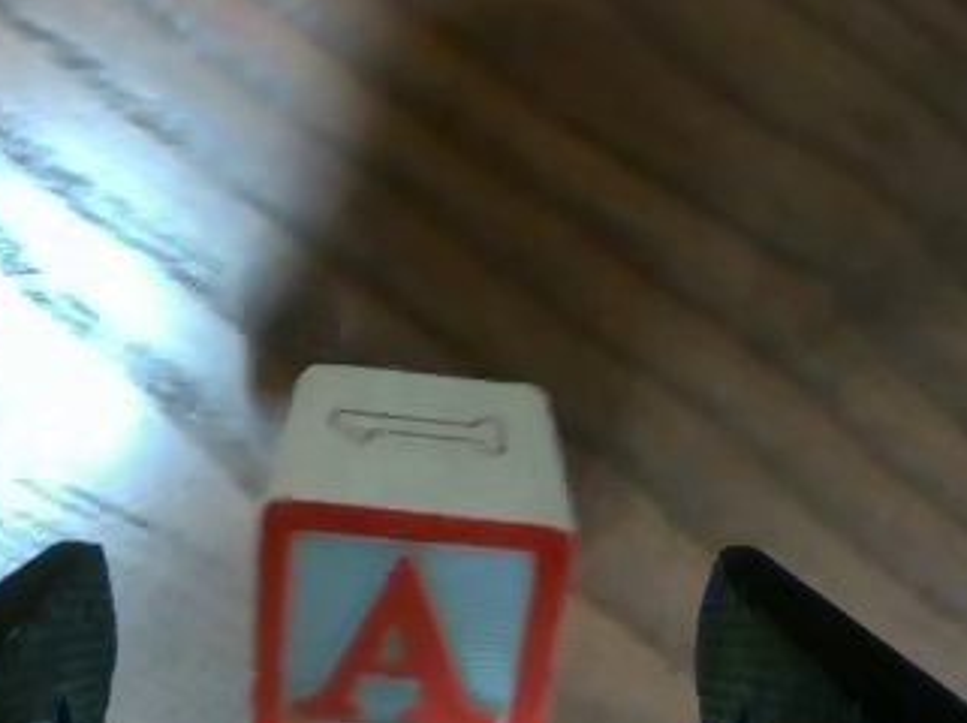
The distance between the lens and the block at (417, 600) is nine centimetres.
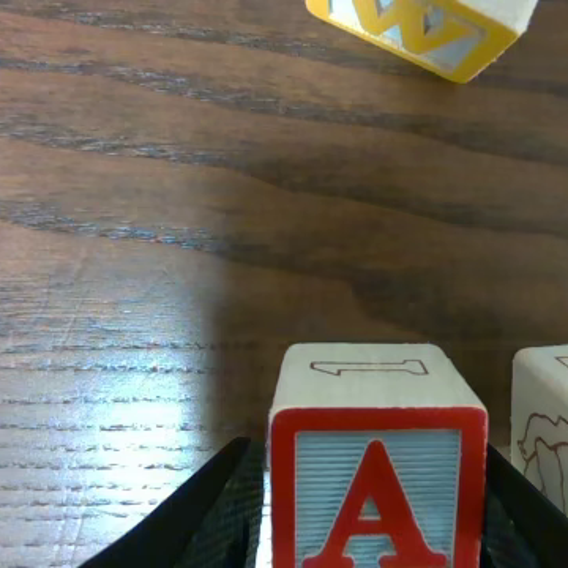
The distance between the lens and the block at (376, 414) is seven centimetres.
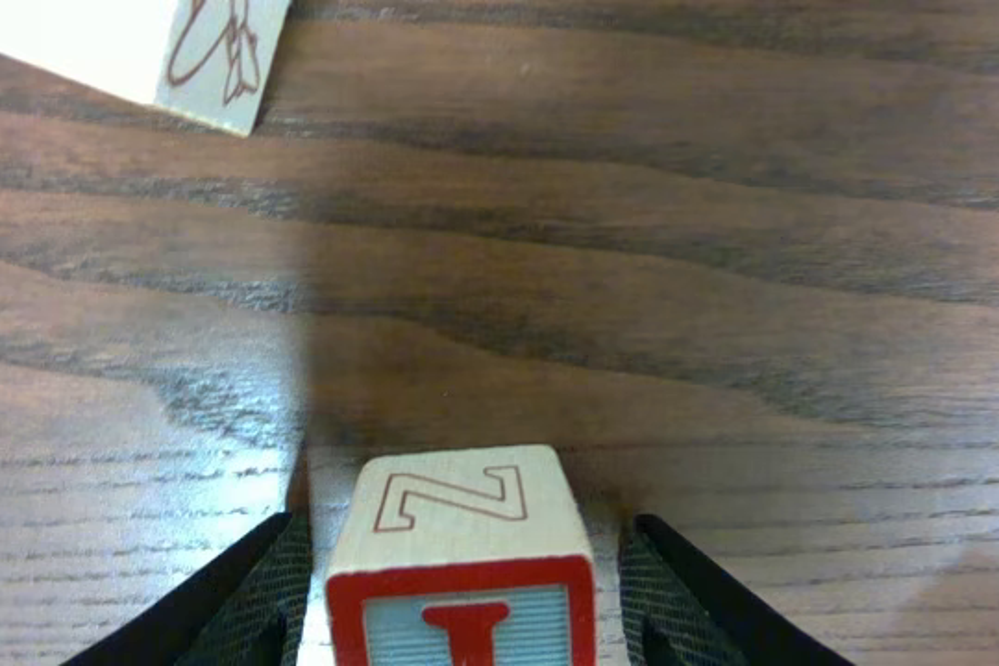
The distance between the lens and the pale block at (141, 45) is five centimetres.
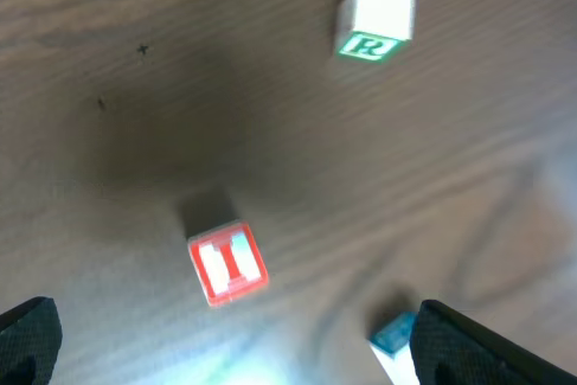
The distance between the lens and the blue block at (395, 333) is twenty centimetres.
